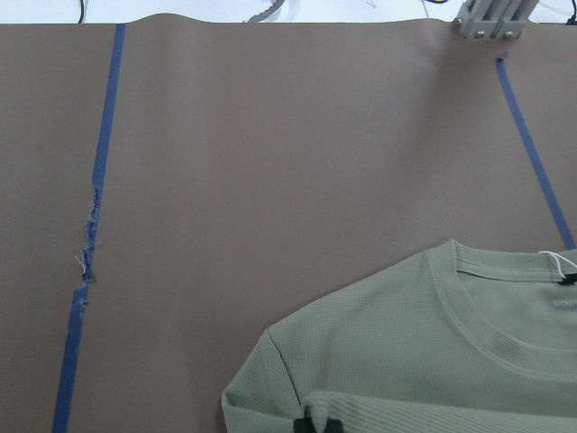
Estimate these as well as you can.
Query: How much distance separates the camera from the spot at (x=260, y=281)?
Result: 12.8 inches
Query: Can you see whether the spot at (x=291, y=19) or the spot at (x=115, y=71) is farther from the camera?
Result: The spot at (x=291, y=19)
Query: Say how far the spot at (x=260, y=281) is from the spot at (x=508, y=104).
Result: 12.2 inches
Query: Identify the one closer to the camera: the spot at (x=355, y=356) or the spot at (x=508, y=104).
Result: The spot at (x=355, y=356)
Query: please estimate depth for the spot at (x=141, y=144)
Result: 14.8 inches
